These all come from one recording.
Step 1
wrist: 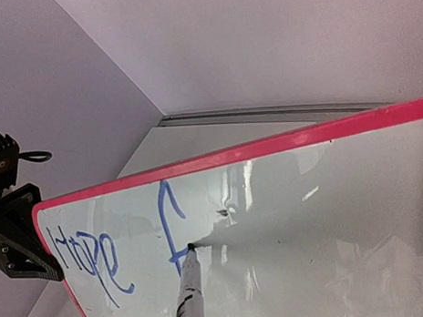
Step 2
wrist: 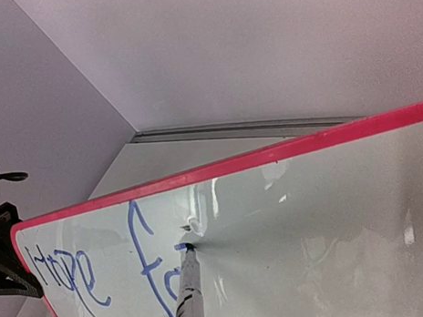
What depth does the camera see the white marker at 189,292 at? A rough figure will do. About 0.11 metres.
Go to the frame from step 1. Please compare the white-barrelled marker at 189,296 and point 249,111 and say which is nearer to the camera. Looks like the white-barrelled marker at 189,296.
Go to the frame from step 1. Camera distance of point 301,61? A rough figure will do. It's 0.48 metres away.
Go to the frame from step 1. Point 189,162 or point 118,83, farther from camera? Point 118,83 is deeper.
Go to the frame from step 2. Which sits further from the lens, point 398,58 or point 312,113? I think point 312,113.
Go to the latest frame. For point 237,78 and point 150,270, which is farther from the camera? point 237,78
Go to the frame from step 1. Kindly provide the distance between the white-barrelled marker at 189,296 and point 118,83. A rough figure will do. I'd say 0.76 metres.
